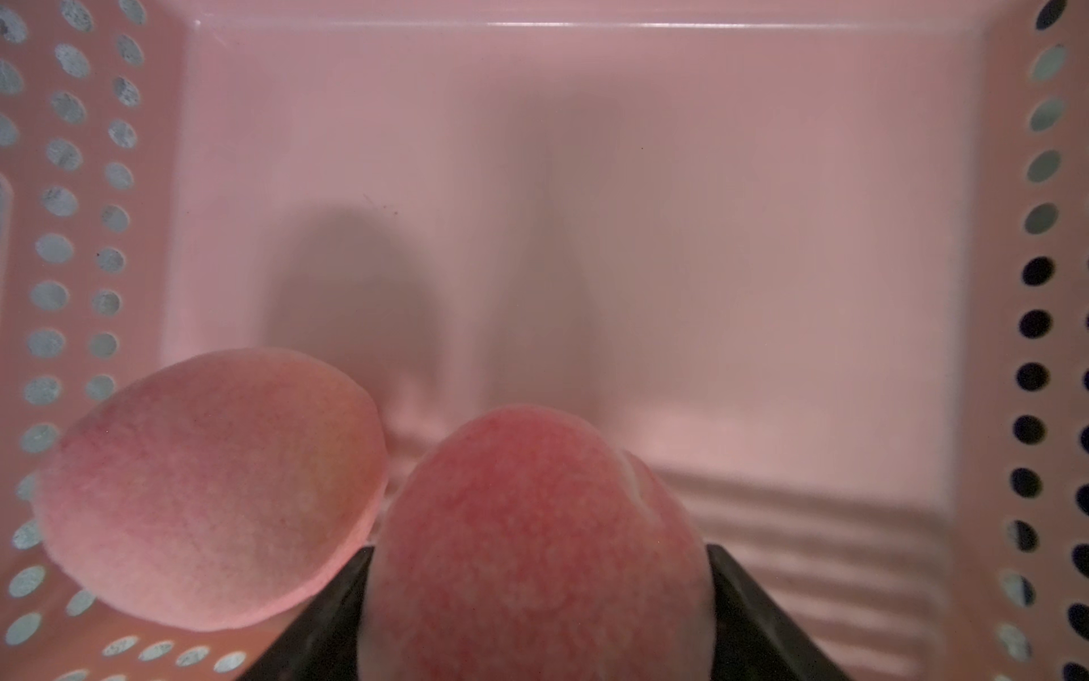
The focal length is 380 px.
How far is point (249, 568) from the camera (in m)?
0.096
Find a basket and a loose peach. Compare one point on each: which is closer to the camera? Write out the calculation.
Basket: pixel (648, 176), depth: about 14.3 cm
Loose peach: pixel (206, 490), depth: about 9.1 cm
Comparison: 9.1 < 14.3
Answer: loose peach
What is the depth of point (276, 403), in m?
0.105
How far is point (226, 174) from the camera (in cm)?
15.9
